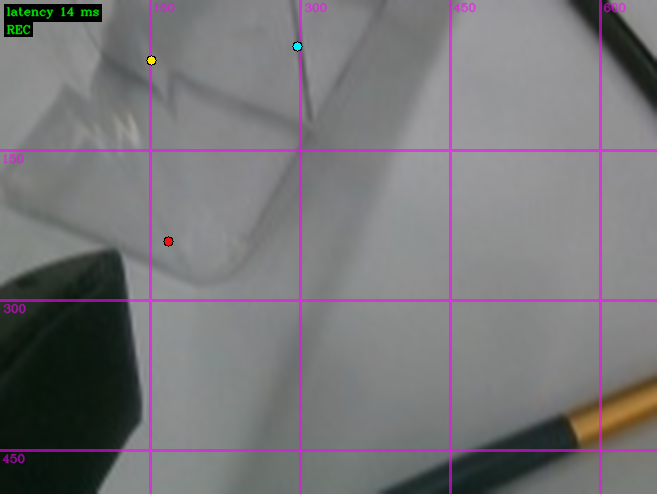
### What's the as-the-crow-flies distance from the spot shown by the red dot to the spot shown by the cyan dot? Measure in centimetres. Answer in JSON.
{"value_cm": 4.5}

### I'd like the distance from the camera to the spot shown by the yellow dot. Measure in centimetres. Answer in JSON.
{"value_cm": 10.3}

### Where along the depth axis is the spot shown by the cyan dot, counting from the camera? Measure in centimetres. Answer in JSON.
{"value_cm": 14.8}

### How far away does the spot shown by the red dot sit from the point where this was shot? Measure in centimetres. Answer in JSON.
{"value_cm": 15.0}

